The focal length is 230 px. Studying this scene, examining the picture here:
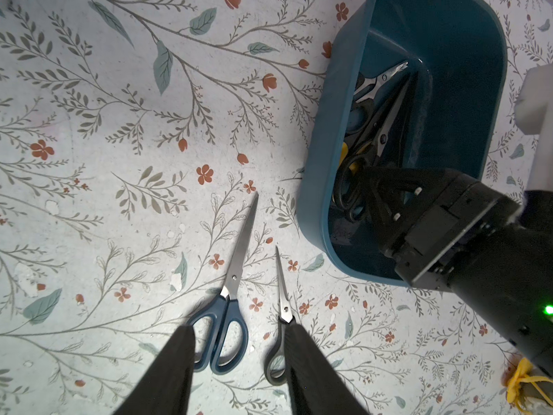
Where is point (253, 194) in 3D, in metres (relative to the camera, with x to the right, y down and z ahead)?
(-0.023, -0.011, 0.217)

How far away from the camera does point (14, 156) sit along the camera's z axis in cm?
14.7

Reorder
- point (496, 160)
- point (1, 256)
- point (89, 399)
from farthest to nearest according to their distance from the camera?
point (496, 160) > point (89, 399) > point (1, 256)

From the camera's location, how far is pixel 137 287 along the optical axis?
0.612ft

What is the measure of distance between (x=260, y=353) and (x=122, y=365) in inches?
4.97

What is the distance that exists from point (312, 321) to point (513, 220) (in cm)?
18.0

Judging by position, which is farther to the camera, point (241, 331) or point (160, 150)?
point (241, 331)

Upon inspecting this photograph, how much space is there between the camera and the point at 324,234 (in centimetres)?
18.1

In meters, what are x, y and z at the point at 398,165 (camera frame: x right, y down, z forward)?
(0.132, -0.043, 0.272)

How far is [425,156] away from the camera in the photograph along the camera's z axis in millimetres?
277

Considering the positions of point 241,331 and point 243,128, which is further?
point 241,331

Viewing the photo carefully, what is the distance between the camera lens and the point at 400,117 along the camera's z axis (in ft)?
0.883

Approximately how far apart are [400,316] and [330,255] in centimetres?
18.7

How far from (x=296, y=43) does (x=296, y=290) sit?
0.224 m

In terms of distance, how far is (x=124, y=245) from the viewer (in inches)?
7.07

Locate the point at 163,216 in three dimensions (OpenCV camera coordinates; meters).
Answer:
(-0.097, 0.007, 0.189)

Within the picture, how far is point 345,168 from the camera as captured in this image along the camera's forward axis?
0.786 feet

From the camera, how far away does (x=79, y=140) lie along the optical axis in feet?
0.528

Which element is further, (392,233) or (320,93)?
(320,93)

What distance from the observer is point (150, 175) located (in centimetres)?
18.2

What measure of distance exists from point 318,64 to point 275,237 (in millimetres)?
161

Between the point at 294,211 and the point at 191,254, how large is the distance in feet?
0.346

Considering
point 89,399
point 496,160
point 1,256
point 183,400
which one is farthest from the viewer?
point 496,160
